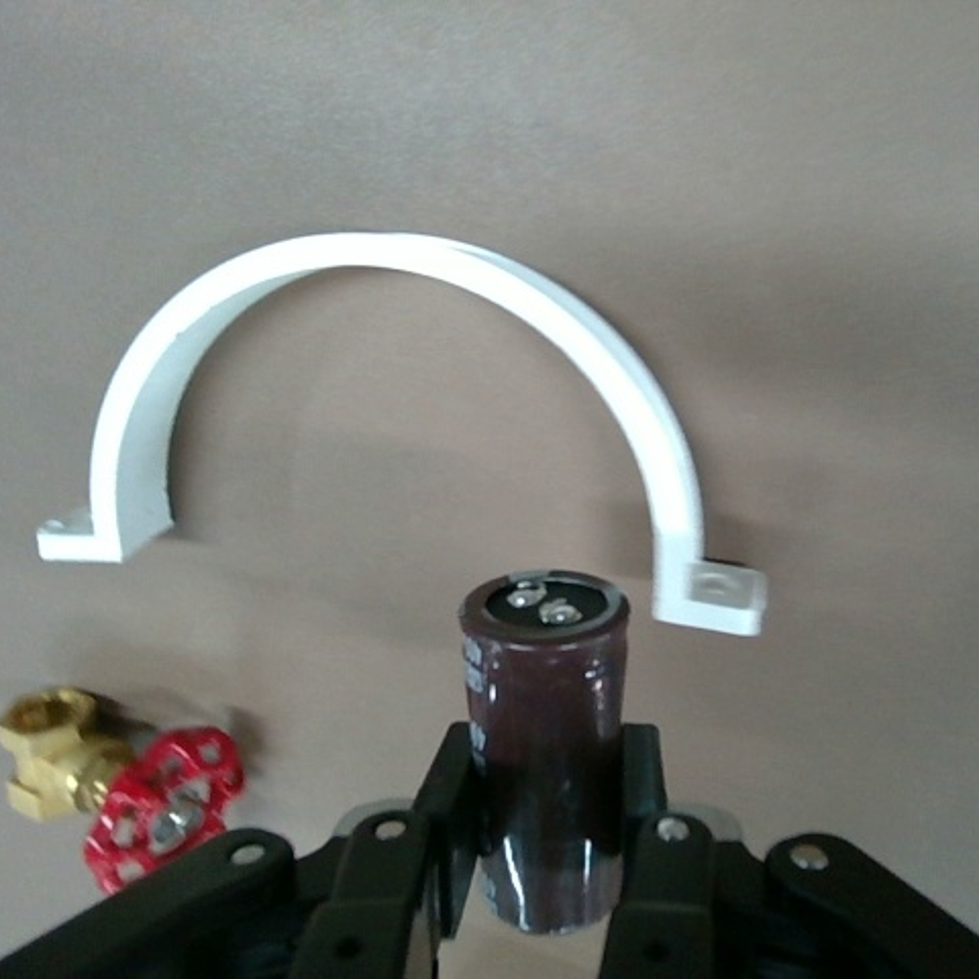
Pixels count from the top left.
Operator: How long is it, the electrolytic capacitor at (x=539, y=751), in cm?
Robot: 6.6
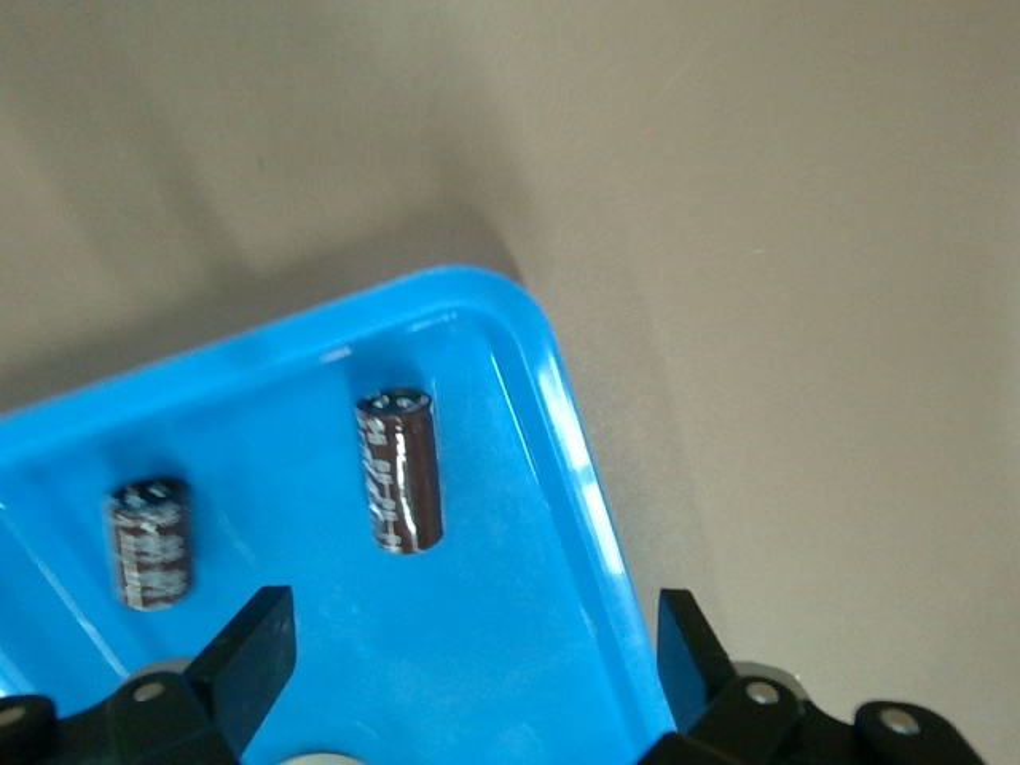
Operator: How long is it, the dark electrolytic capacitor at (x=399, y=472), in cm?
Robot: 6.7
